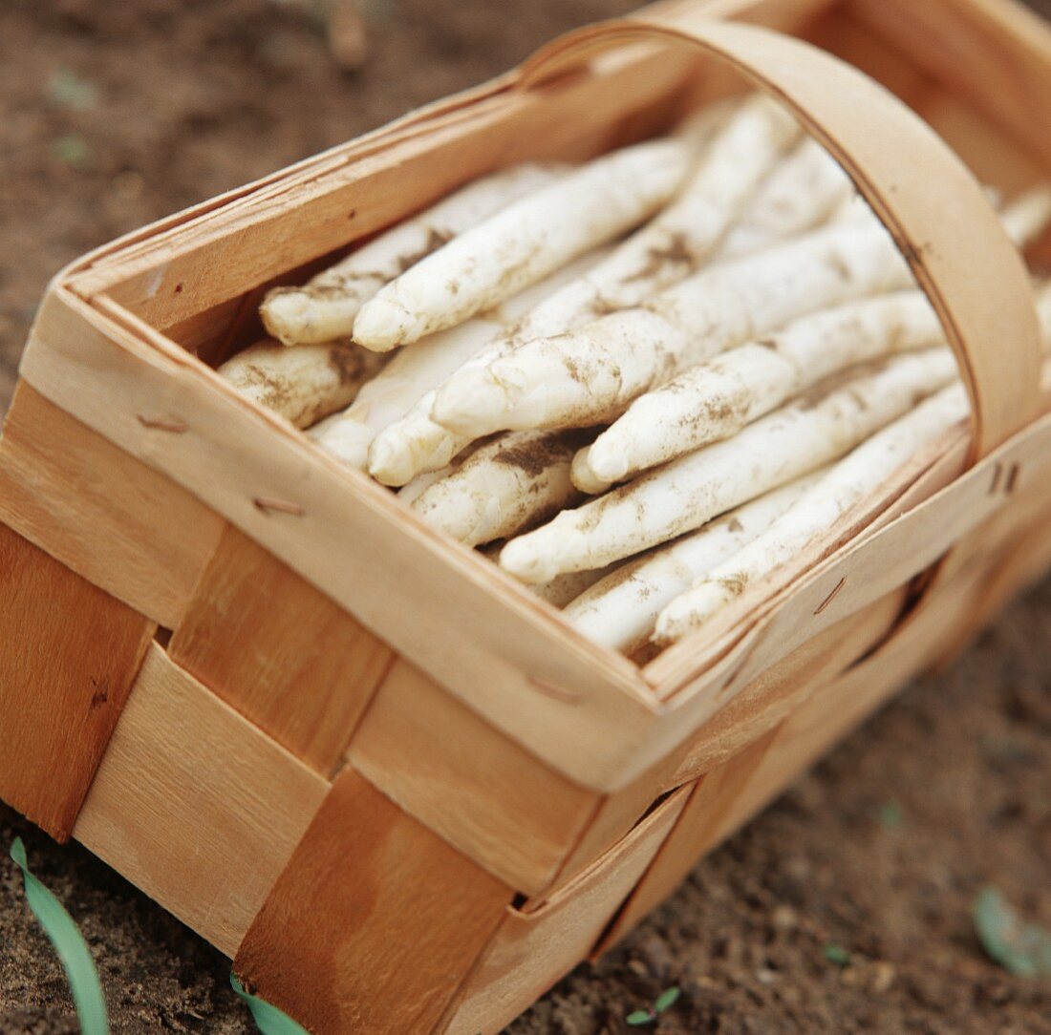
> does pixel (487, 142) sit closer to the lens than pixel (339, 618) does
True or false?
False.
> Which is the more faraway one, pixel (779, 56) or pixel (1008, 671)?
Pixel (1008, 671).
> Depth estimate for the asparagus spear at (727, 471), please. Measure in inches.
17.4 inches.
